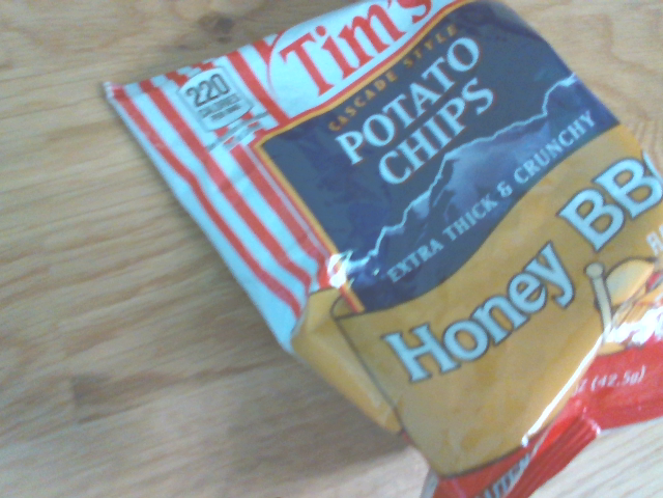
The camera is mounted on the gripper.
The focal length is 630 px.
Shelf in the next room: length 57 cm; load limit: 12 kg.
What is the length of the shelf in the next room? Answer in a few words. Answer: 57 cm
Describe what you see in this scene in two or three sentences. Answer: A bag of Tim's Cascade Style Potato Chips in Honey BBQ flavour lies tilted on a light wooden surface. The bag has red and white stripes, a dark blue panel with a mountain outline, and a golden-yellow banner. It runs off the right side of the view, and the rest of the surface is bare.
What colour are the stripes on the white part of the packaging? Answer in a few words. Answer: Red
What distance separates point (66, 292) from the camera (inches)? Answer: 7.4
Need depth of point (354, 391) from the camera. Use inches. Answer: 6.9
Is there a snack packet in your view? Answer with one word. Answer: Yes
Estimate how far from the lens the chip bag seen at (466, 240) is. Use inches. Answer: 7.0
